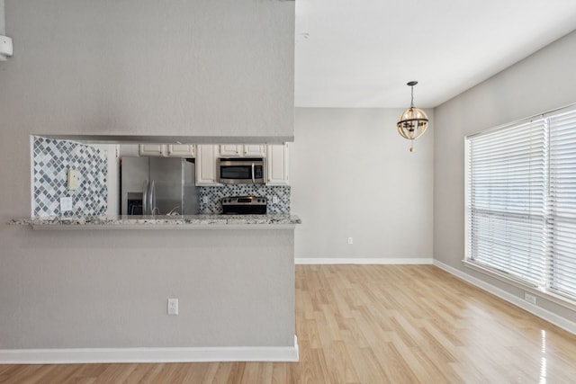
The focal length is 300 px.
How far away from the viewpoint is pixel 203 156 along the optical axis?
15.0 ft

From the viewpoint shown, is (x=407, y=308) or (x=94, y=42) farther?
(x=407, y=308)

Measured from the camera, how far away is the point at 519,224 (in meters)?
3.35

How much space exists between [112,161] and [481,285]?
4.87m

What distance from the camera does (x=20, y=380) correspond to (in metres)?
1.92

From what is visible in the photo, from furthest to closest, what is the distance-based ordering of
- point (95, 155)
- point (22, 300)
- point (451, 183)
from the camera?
point (451, 183) → point (95, 155) → point (22, 300)

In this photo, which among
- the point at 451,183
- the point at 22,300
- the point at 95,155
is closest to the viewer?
the point at 22,300

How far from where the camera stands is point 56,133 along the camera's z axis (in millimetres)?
2172

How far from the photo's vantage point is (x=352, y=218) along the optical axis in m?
5.10

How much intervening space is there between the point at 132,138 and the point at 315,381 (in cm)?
216

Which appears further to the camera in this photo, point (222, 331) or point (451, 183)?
point (451, 183)

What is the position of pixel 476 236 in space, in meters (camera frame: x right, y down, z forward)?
(2.58, 0.62, 4.08)

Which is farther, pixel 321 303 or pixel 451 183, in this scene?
pixel 451 183

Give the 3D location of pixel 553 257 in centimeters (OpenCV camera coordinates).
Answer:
(258, 64, 291)

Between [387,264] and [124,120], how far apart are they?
4419mm

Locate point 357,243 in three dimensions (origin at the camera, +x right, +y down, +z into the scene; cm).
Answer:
(119, 88, 511)

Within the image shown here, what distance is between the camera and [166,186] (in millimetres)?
3973

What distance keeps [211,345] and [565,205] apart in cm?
334

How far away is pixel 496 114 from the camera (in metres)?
3.62

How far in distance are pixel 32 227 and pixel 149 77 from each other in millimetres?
1359

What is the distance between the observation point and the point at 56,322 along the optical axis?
2145mm

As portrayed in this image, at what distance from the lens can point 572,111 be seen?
2.70 metres

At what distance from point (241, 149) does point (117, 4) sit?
2.60 m
